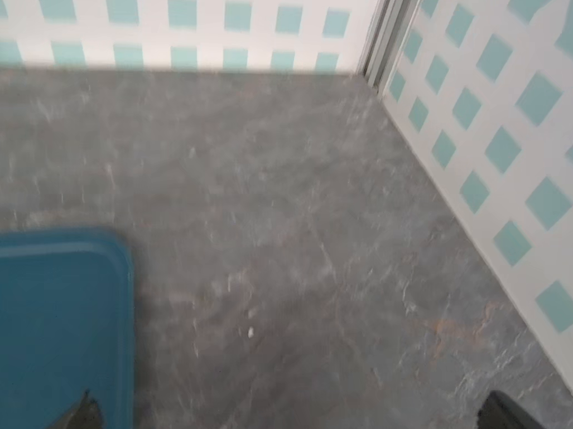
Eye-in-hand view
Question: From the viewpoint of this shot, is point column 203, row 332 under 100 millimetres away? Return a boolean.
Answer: false

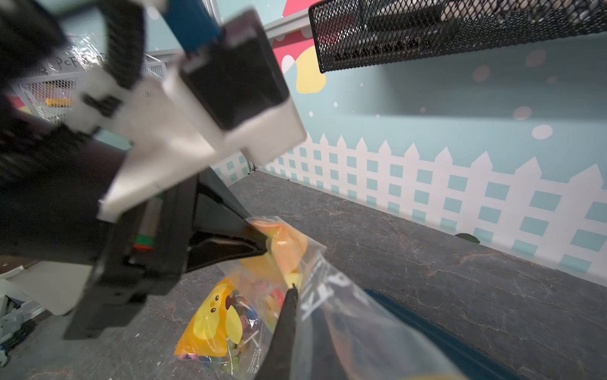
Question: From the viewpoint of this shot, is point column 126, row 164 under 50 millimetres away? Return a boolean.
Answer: false

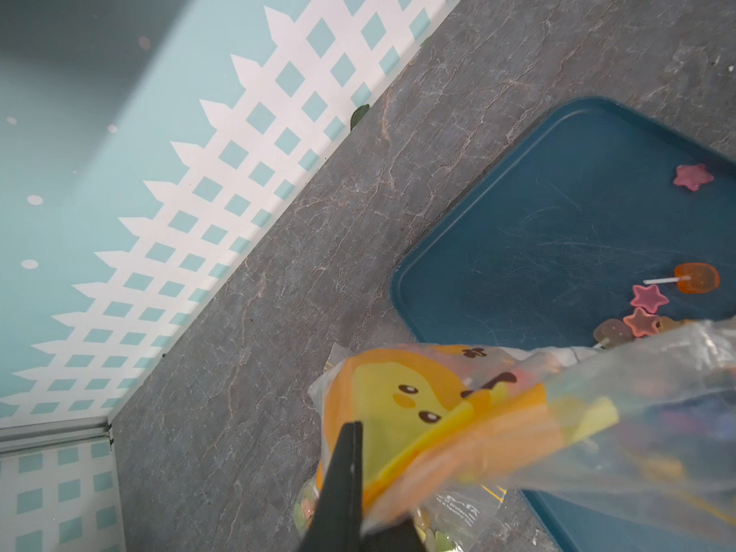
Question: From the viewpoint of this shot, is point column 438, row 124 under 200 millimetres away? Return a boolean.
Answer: false

